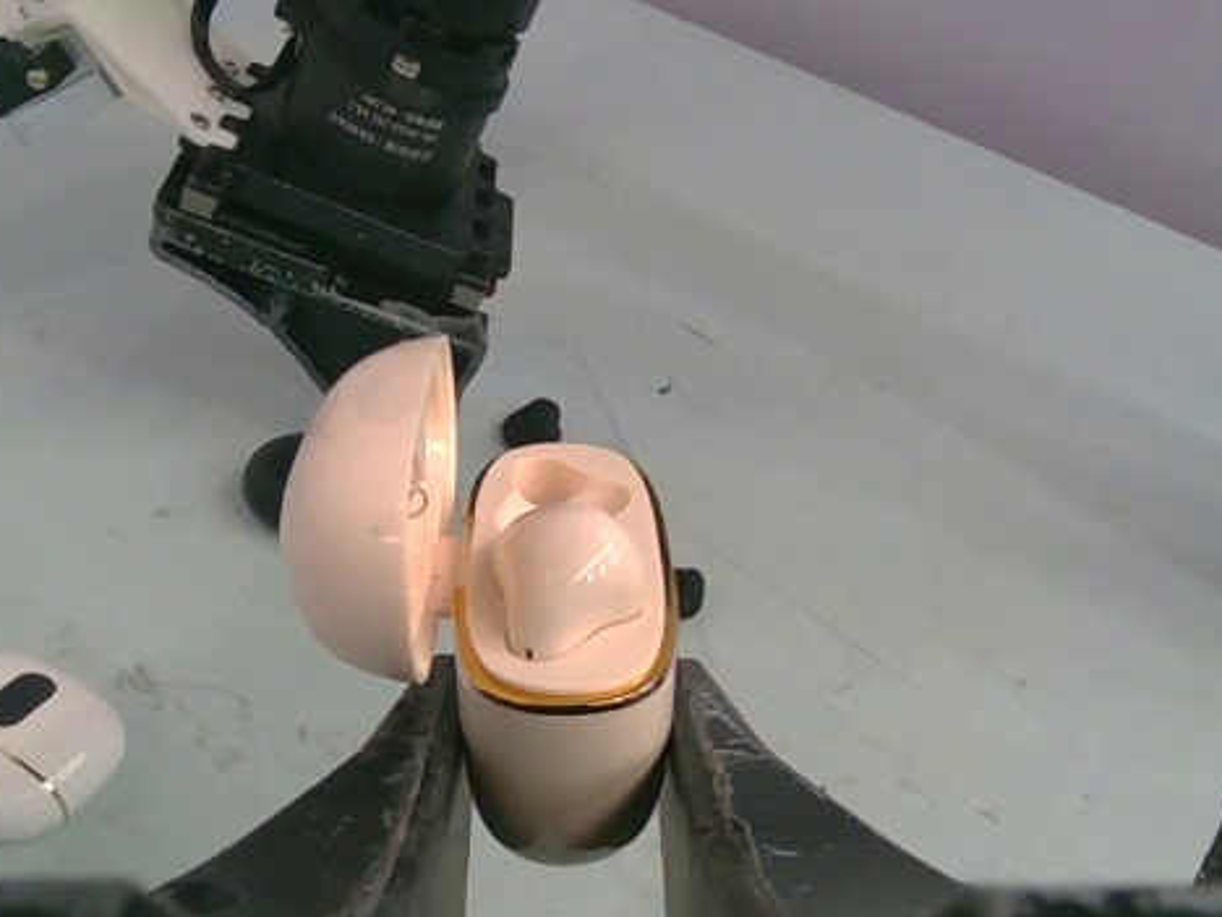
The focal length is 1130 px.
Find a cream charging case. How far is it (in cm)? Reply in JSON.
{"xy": [544, 570], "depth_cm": 10.8}
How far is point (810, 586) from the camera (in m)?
0.39
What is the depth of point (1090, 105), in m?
0.69
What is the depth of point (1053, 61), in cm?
69.2
